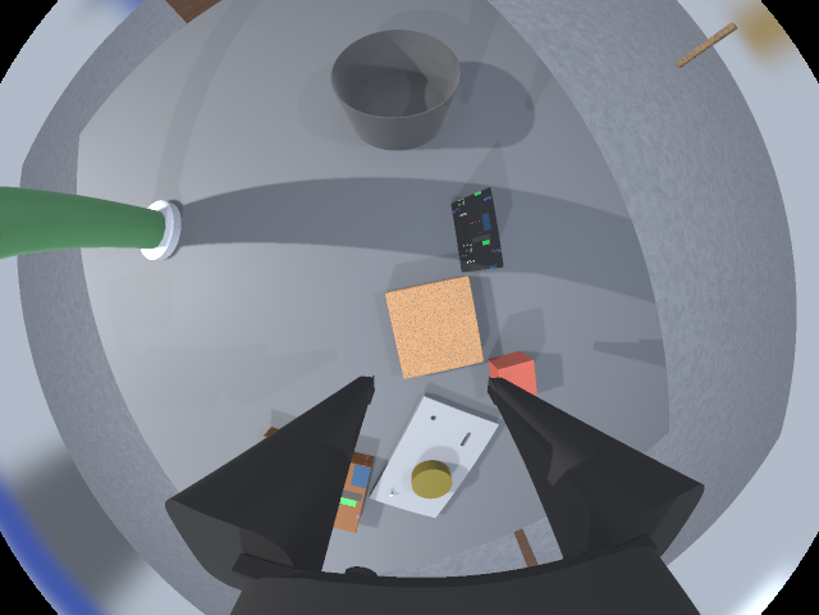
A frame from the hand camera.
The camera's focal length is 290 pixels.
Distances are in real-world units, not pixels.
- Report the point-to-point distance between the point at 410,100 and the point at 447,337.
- 29.6 cm.
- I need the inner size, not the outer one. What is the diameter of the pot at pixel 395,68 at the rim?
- 13.1 cm.
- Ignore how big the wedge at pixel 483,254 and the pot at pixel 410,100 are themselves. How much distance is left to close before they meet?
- 8.1 cm.
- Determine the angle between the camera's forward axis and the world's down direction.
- 6 degrees.
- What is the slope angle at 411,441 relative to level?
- 1 degree.
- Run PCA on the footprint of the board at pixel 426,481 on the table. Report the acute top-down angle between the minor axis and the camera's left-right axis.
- 26 degrees.
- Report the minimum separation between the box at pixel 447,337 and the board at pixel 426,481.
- 3.0 cm.
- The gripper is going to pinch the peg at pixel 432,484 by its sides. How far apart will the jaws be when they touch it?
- 5.2 cm.
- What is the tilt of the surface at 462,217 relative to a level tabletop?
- 60 degrees.
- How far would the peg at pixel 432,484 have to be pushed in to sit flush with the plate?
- 2.1 cm.
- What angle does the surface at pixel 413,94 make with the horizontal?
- 0 degrees.
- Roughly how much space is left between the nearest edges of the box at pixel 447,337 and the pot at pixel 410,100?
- 16.1 cm.
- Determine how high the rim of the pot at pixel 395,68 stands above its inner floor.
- 8.1 cm.
